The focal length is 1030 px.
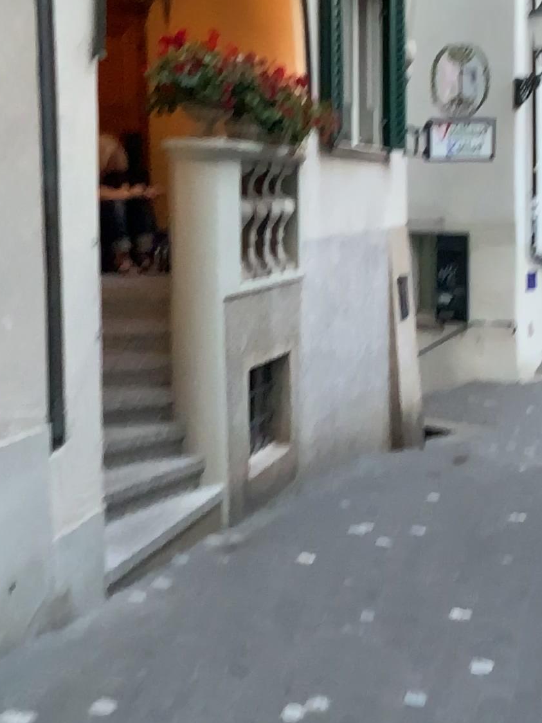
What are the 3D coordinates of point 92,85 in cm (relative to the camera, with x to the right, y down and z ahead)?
(-78, -120, 442)

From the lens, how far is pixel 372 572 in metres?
5.00

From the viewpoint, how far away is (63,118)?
4.15 meters

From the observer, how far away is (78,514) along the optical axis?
4496 millimetres

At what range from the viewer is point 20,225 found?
3.94 metres

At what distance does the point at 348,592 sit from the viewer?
4.77m

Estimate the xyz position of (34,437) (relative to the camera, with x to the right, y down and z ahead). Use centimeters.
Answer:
(-93, 29, 414)

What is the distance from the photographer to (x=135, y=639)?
4.21 m

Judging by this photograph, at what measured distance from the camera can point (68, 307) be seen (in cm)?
430

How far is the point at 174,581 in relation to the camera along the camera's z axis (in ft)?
16.1

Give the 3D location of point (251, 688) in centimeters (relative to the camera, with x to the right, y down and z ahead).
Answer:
(-7, 116, 379)

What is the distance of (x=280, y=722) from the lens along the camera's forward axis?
138 inches
